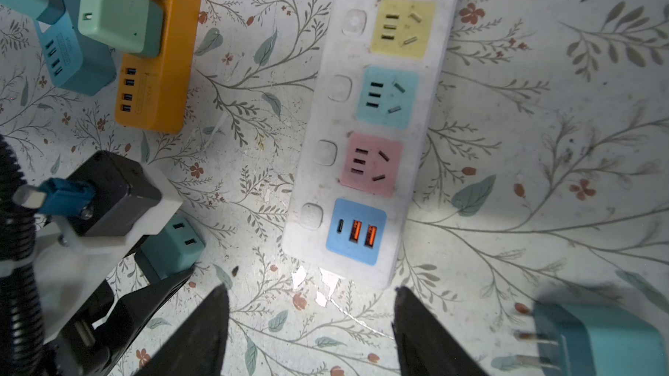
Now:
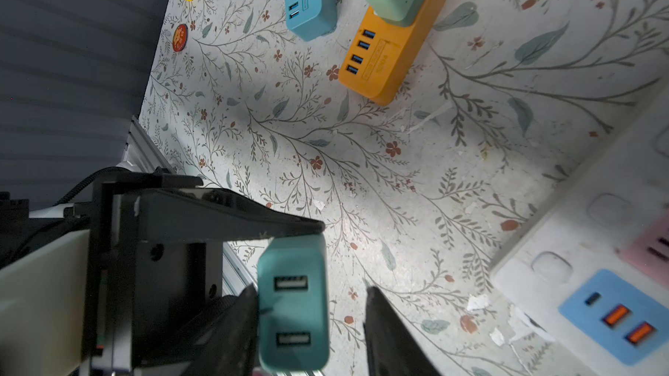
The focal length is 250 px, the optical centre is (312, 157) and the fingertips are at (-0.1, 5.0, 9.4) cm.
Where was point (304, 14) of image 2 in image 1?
[68, 68]
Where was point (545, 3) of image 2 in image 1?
[259, 18]
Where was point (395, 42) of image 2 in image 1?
[154, 72]
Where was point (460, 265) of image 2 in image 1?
[277, 250]
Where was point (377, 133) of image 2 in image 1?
[180, 161]
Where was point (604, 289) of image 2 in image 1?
[343, 214]
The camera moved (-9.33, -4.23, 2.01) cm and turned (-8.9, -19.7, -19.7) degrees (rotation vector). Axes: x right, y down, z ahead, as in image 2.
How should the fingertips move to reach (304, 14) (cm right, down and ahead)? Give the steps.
Same point in image 1: (68, 68)
Lens distortion: small
Without the rotation = (68, 68) rotated by (8.9, 19.7, 19.7) degrees = (225, -10)
Shift in x = 225 − 304 = -79 px
Pixels from centre = 225 − 312 = -87 px
Depth = (focal length × move right − pixels from centre × move ahead) ÷ shift = (250 × (-9.33) − (-87) × 2.01) ÷ (-79) = (-2332.5 − (-174.87)) ÷ (-79) = -2157.63 ÷ (-79) = 27.3 cm
Right of the camera ≈ -0.8 cm
Down from the camera ≈ -14.7 cm
From the fingertips = (right, down, depth) − fingertips = (-0.8, -14.7, 27.3) − (-0.1, 5.0, 9.4) = (-0.7, -19.7, 17.9) cm
Between the fingers? no
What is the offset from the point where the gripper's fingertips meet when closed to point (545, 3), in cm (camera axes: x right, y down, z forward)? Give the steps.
Same point in image 1: (259, 18)
Lens distortion: small
Without the rotation = (259, 18) rotated by (8.9, 19.7, 19.7) degrees = (408, -37)
Shift in x = 408 − 545 = -137 px
Pixels from centre = 408 − 312 = 96 px
Depth = (focal length × move right − pixels from centre × move ahead) ÷ shift = (250 × (-9.33) − 96 × 2.01) ÷ (-137) = (-2332.5 − 192.96) ÷ (-137) = -2525.46 ÷ (-137) = 18.4 cm
Right of the camera ≈ 17.3 cm
Down from the camera ≈ -10.7 cm
From the fingertips = (right, down, depth) − fingertips = (17.3, -10.7, 18.4) − (-0.1, 5.0, 9.4) = (17.4, -15.7, 9.0) cm
Between the fingers? no
